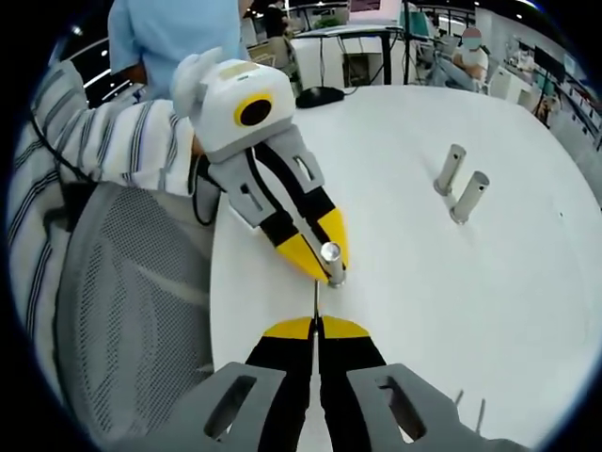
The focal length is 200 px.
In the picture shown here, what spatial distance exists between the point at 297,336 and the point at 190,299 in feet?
0.60

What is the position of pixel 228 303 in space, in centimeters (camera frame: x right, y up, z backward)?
(-8.7, -7.9, -18.2)

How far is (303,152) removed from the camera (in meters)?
0.16

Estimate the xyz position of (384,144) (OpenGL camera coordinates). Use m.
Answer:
(0.109, 0.126, -0.265)

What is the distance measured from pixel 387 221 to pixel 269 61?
2629 mm

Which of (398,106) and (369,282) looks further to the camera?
(398,106)

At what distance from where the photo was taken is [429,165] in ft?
0.76

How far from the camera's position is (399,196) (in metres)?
0.21

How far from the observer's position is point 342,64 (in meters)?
1.36

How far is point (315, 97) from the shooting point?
0.35 metres

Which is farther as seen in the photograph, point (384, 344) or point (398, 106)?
point (398, 106)

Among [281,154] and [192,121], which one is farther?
[281,154]

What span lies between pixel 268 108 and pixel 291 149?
4.9 centimetres

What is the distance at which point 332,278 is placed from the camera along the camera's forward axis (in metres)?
0.16

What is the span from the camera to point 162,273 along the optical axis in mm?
179

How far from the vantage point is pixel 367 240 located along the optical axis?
192 millimetres

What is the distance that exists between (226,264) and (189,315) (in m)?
0.08

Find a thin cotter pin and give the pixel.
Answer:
(317, 299)
